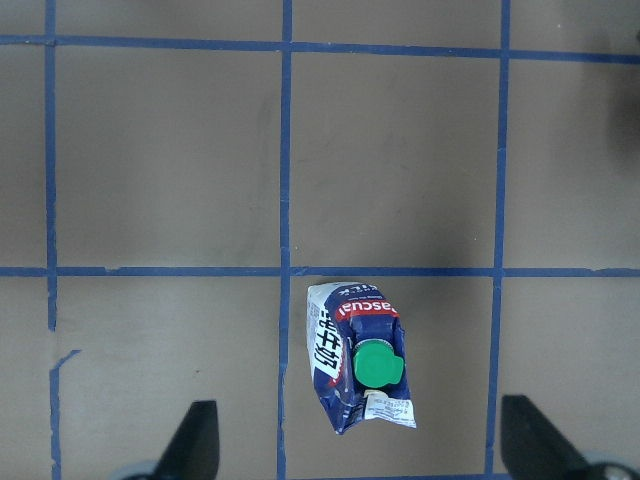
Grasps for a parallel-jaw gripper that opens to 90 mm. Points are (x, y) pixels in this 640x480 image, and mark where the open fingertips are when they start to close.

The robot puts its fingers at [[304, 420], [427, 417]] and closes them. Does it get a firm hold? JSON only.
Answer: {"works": true}

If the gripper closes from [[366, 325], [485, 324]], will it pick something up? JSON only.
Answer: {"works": false, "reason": "finger_hits_object"}

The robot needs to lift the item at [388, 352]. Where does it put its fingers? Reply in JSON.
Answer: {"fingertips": [[307, 338], [425, 342]]}

